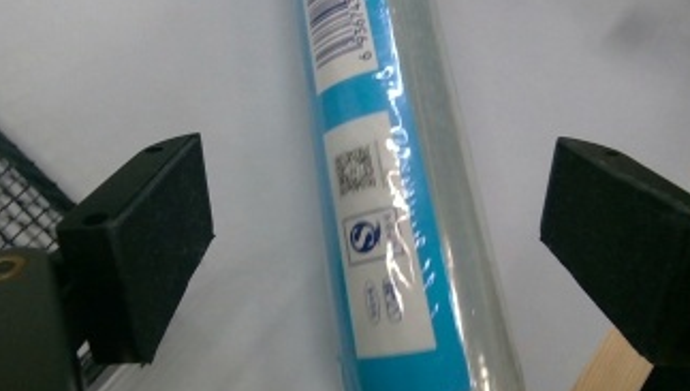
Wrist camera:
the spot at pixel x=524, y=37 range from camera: 22.7 cm.
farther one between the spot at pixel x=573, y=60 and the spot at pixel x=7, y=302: The spot at pixel x=573, y=60.
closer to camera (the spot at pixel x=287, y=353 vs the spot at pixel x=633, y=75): The spot at pixel x=287, y=353.
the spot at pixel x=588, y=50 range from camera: 22.8 cm.
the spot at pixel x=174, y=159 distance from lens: 8.8 cm.
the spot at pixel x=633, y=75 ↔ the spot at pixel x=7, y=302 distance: 26.1 cm.
